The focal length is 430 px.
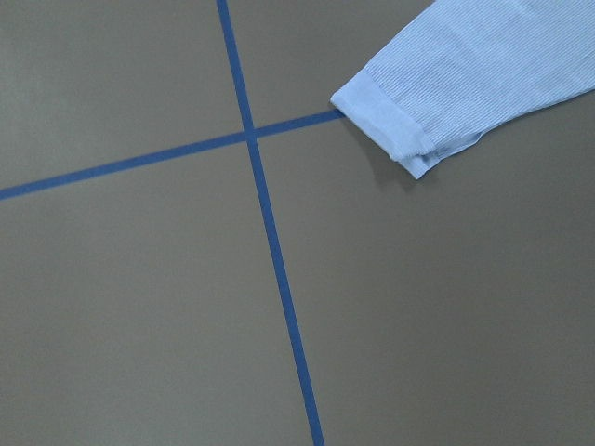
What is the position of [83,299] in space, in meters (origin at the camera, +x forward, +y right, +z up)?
(0.411, -0.204, -0.071)

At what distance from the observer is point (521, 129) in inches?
16.22

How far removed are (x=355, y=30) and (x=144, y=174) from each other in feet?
0.815

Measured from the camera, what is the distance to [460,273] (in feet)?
1.320

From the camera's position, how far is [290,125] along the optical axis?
0.418 meters

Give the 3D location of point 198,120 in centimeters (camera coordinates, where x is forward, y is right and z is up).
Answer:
(42.0, -9.7, 10.2)

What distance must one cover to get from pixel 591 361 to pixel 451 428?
14.3 cm

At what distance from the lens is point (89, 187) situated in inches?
16.45

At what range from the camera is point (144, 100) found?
1.388ft

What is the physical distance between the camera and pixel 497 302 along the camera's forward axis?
1.310ft

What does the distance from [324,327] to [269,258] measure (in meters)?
0.082

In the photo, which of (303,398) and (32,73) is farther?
(32,73)

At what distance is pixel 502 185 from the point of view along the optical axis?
408mm

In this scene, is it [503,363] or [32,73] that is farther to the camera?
[32,73]

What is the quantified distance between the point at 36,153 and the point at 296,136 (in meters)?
0.254

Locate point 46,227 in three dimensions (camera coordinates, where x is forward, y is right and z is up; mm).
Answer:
(416, -243, -2)

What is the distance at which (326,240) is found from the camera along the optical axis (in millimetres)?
408

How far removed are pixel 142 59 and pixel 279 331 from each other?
11.65 inches

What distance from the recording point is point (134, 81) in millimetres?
425

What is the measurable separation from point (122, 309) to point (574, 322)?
420mm
